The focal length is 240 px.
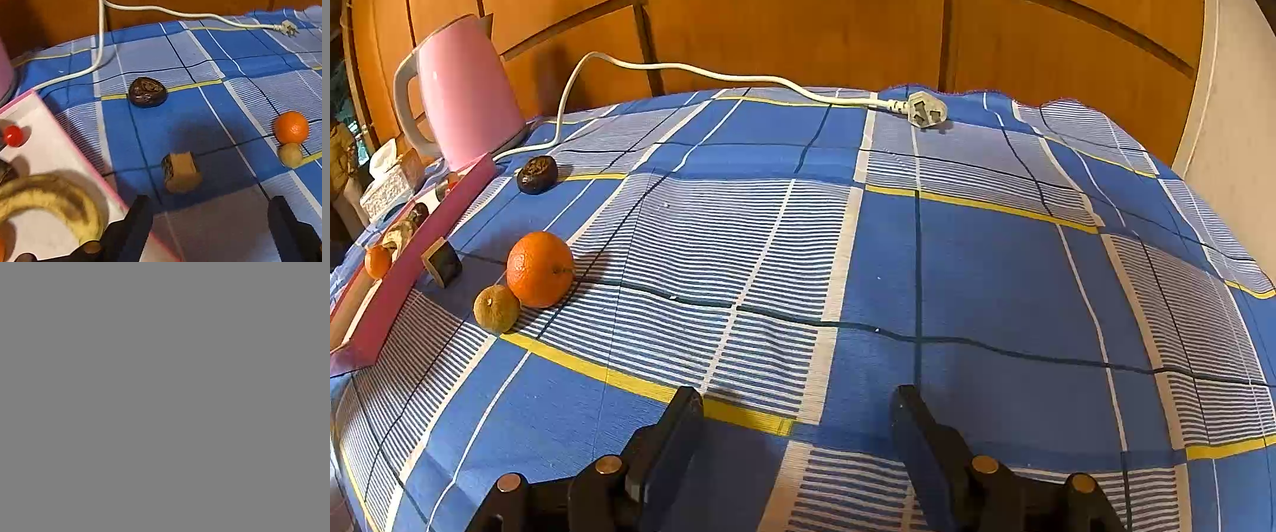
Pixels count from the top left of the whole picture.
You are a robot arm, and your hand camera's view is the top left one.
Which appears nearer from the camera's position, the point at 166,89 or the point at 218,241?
the point at 218,241

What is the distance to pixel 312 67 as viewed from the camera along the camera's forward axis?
35.4 centimetres

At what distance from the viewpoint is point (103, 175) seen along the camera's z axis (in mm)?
222

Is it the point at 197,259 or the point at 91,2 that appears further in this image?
the point at 91,2

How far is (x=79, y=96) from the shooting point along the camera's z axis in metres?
0.30

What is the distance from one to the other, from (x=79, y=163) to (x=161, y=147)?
8.5cm

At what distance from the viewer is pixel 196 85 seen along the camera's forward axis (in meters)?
0.32

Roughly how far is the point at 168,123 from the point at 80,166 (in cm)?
10.7

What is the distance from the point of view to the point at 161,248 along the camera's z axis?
0.486 ft

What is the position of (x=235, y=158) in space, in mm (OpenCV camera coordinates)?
(75, 28, 235)

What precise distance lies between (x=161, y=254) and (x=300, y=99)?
0.888 ft

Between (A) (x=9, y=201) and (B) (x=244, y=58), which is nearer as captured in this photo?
(A) (x=9, y=201)

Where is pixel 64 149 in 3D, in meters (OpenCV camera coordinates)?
(-0.103, 0.019, 0.244)

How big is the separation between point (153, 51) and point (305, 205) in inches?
12.28

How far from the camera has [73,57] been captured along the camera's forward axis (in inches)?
15.03

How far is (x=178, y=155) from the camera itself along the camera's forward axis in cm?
20.5

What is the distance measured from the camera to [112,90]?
0.31 meters

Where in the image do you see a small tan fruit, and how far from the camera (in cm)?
(290, 154), 21.3 cm
